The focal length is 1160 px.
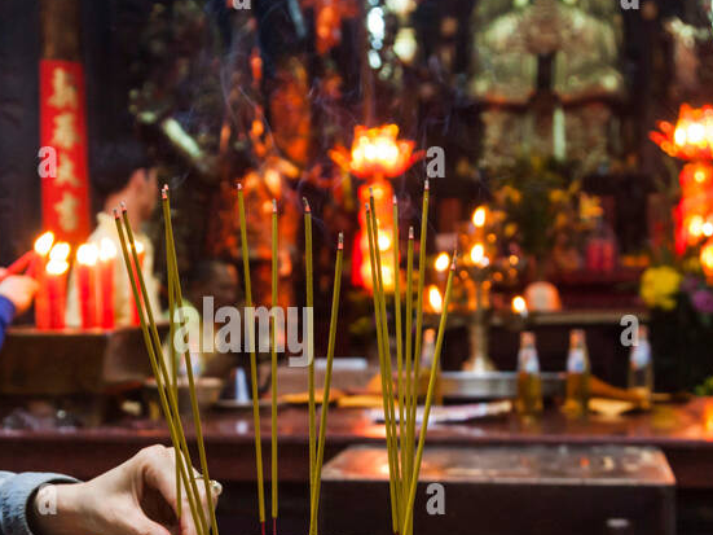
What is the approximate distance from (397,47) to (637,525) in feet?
18.7

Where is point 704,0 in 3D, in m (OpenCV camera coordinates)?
(2.19, -1.67, 7.86)

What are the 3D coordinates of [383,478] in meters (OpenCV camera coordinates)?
(0.06, 0.43, 2.36)

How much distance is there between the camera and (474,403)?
399 cm

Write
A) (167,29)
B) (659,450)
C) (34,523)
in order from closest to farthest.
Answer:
(34,523) < (659,450) < (167,29)

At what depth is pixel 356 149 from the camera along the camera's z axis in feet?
18.9

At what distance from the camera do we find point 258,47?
19.3ft

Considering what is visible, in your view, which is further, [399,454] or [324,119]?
[324,119]

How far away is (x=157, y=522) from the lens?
3.87 ft

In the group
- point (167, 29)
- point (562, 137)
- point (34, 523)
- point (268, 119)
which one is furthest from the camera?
point (562, 137)

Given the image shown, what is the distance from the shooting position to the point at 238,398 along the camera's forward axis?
159 inches

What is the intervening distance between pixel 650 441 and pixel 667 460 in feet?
0.27

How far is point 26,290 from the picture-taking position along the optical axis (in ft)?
9.81

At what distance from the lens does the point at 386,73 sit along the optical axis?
7.39 m

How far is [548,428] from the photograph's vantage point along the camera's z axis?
3.18 meters

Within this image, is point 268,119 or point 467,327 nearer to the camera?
point 467,327

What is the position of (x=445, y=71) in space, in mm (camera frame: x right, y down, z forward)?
(583, -1296, 8075)

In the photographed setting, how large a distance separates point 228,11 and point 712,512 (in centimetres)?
340

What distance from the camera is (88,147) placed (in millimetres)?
4523

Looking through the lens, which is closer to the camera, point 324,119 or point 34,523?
point 34,523

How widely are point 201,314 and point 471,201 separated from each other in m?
3.20

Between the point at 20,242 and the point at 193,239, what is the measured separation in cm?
178

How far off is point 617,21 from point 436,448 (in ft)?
19.8
